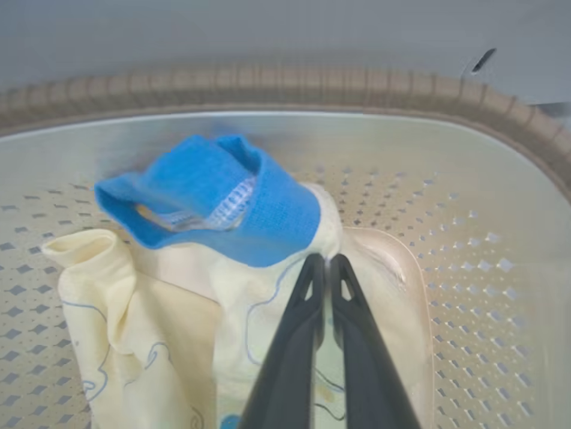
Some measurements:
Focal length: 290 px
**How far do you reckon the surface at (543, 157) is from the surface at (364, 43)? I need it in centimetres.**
12.3 cm

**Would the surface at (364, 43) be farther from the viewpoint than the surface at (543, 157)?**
Yes

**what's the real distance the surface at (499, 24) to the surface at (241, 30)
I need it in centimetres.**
14.5 cm

